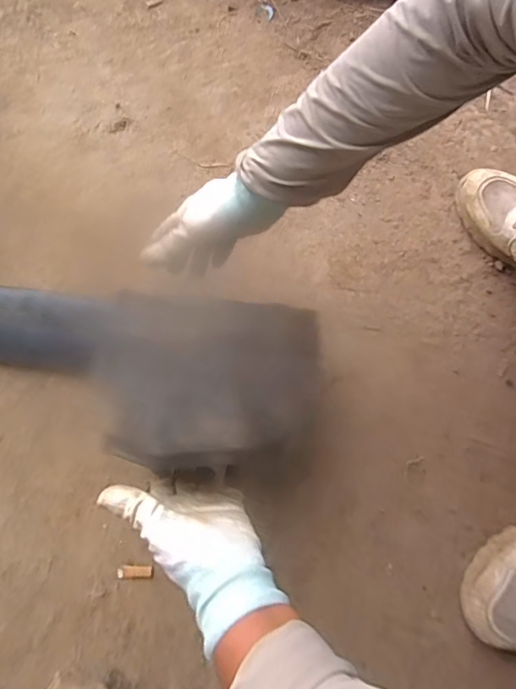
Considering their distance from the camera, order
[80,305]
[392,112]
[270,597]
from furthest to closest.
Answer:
[80,305] > [270,597] > [392,112]

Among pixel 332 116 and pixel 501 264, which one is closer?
pixel 332 116

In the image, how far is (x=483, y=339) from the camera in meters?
0.645

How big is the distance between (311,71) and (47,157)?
39.5 cm

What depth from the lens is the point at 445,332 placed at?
64.4 cm

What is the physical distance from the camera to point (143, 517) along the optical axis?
43.2 centimetres

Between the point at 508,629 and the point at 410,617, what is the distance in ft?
0.331

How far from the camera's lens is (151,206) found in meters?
0.632

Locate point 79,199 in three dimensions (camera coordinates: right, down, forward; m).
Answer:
(-0.243, -0.208, 0.638)

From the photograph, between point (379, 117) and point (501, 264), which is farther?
point (501, 264)

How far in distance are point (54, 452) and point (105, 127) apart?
42.9 centimetres

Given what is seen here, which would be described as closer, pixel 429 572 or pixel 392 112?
pixel 392 112

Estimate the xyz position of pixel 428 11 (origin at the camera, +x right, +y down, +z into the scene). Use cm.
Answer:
(10.4, -20.2, 25.2)

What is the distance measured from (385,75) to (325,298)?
1.207 ft

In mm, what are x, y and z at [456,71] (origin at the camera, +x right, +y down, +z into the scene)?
(128, -177, 277)

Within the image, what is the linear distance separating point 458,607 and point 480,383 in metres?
0.248

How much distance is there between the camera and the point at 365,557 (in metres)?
0.653

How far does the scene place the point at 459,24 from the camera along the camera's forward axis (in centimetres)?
24.5

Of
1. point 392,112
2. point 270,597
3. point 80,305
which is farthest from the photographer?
point 80,305

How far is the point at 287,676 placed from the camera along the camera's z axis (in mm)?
349

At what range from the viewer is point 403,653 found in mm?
653

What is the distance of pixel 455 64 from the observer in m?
0.271

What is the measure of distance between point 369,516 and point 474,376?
21.2cm
